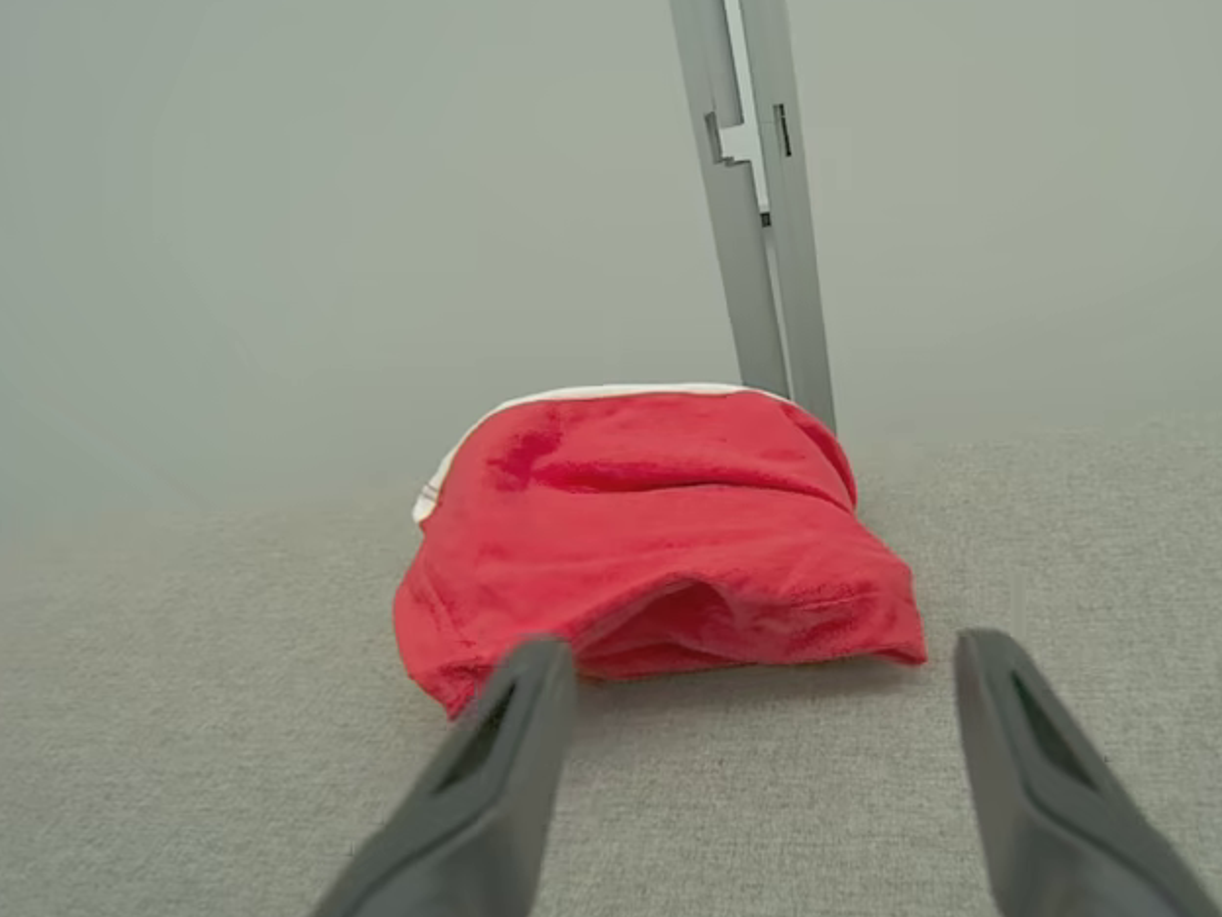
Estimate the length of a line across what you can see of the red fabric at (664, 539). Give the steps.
Actual size ≈ 14.9 cm
Edge pixels: (410, 567), (856, 518)
Size in pixels = √((856 - 410)² + (567 - 518)²) = 449 px
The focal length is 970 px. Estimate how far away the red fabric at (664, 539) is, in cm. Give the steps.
Distance from the camera = focal length × actual size / size in pixels = 970 × 14.9 / 449 = 32.2 cm
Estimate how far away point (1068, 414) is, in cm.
75.7
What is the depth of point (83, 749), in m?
0.360
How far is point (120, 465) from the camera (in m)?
1.009
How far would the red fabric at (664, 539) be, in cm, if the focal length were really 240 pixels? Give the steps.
Distance from the camera = focal length × actual size / size in pixels = 240 × 14.9 / 449 = 8.0 cm
